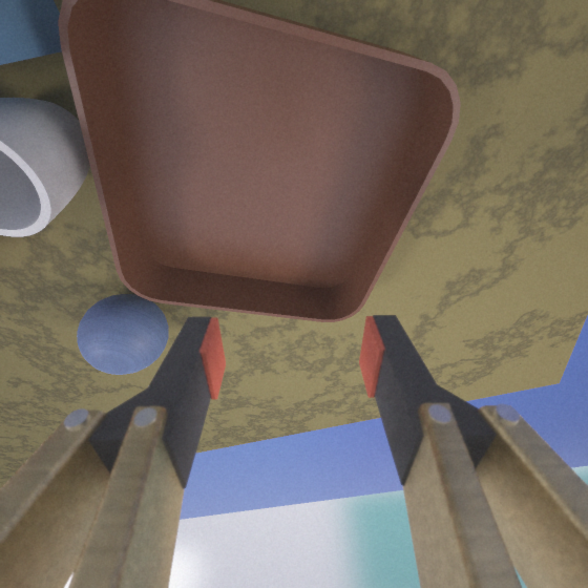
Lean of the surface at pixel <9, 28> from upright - 0°
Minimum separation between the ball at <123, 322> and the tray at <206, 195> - 25 millimeters
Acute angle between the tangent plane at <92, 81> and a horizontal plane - 90°
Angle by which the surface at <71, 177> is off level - 86°
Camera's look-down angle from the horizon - 46°
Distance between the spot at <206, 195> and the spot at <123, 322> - 113 millimeters
